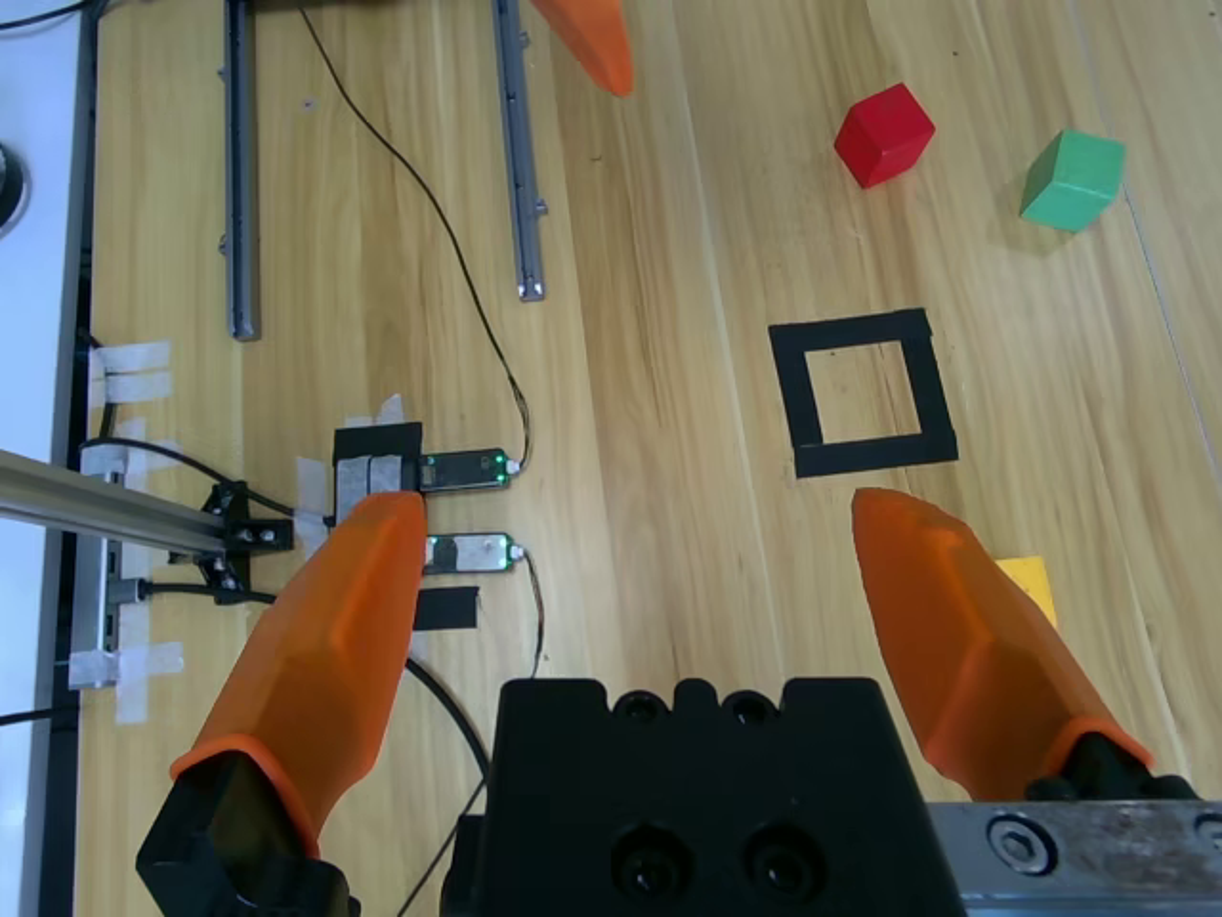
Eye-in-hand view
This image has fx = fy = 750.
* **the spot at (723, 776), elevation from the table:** 37.8 cm
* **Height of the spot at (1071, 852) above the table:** 37.5 cm
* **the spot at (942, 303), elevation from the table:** 0.0 cm
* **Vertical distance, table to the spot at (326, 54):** 0.0 cm
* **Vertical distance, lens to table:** 45.5 cm
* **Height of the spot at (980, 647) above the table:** 34.8 cm
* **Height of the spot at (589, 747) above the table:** 37.5 cm
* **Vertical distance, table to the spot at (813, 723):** 37.3 cm
